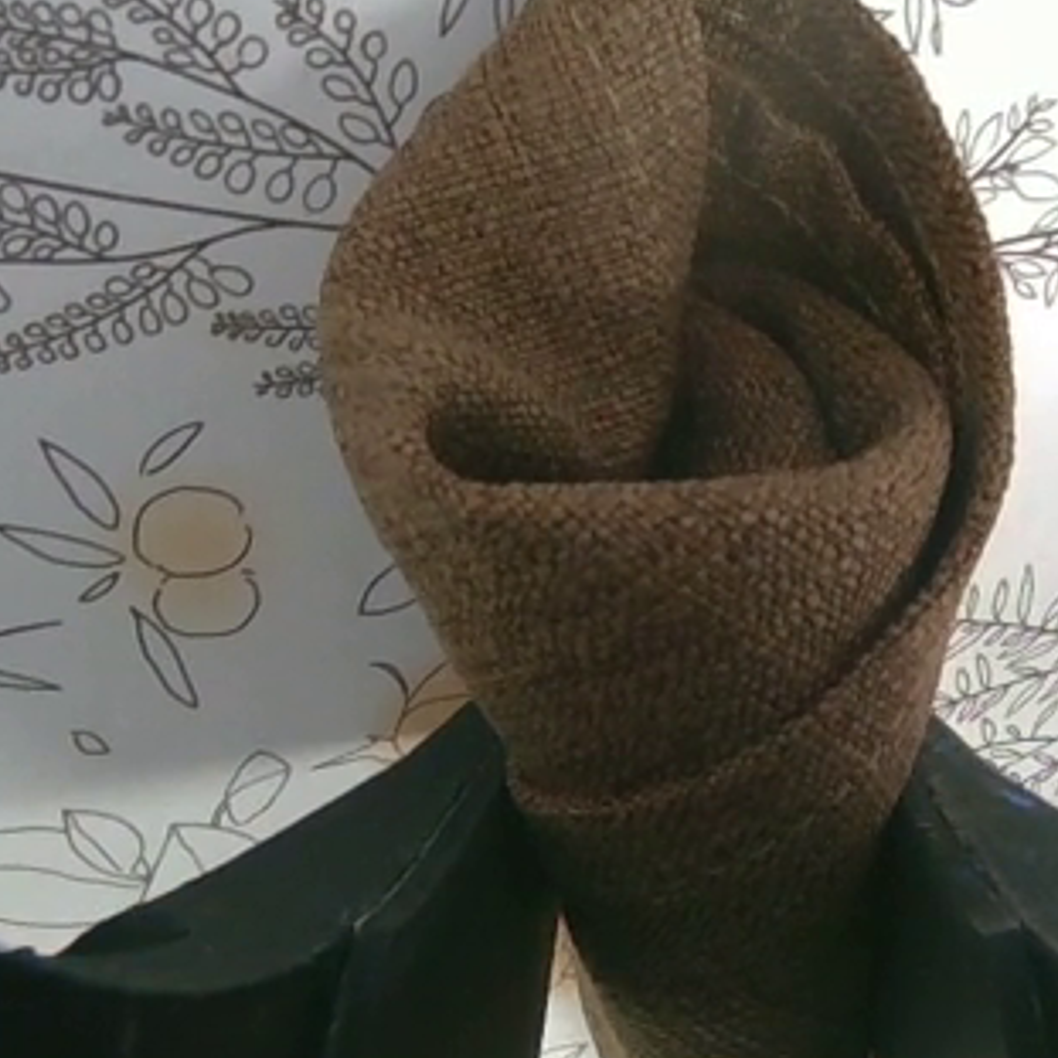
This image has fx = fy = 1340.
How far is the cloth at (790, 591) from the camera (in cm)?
10.5
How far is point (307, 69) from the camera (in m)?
0.107
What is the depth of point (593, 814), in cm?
10.3
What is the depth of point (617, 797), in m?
0.103
